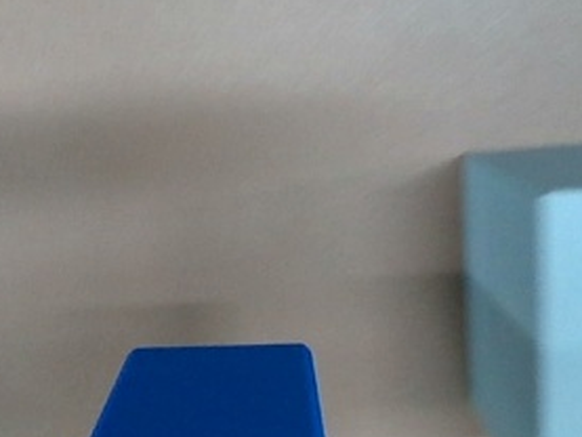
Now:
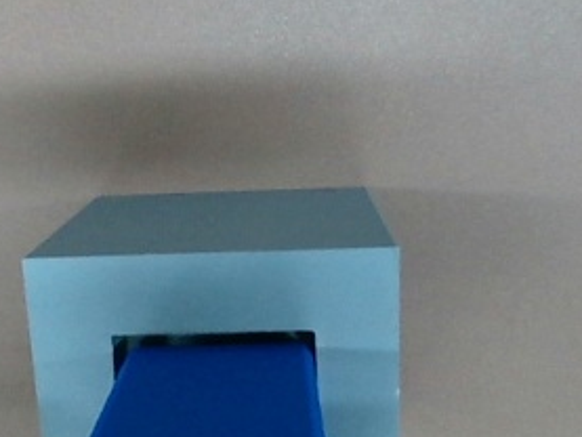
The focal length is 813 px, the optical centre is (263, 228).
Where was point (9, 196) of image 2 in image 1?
[365, 168]
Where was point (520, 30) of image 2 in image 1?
out of view
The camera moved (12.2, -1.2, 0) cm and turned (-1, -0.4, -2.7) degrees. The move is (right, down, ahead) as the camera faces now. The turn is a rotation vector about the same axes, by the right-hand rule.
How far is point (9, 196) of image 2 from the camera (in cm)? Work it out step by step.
In image 1: (365, 168)
Lens distortion: small
Without the rotation = (365, 168) rotated by (1, 0.4, 2.7) degrees = (374, 159)
Parallax in x = 374 - 9 = 365 px
Pixels from centre = 374 - 263 = 111 px
Depth = (focal length * move right - pixels from centre * move ahead) / parallax = (813 * 12.2 - 111 * 0) / 365 = (9918.6 - 0) / 365 = 9918.6 / 365 = 27.2 cm
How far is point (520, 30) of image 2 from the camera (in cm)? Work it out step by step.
In image 1: out of view, so can't triangulate
Depth by eye ~ 25.5 cm
